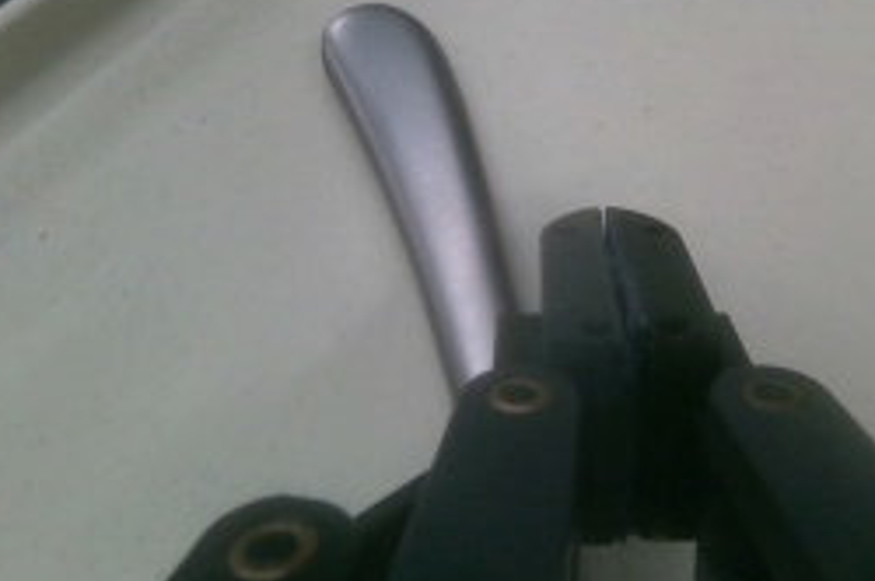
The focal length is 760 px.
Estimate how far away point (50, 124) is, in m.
0.115
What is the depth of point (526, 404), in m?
0.068
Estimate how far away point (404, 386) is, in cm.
10.8
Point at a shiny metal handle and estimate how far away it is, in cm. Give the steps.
Pixel: (386, 64)
Edges: (394, 203), (482, 168)
Size in the image = sqrt((482 - 394)^2 + (203 - 168)^2) = 95 px
Real size: about 1.4 cm
Depth = focal length * real size / size in the image = 760 * 1.4 / 95 = 11.2 cm
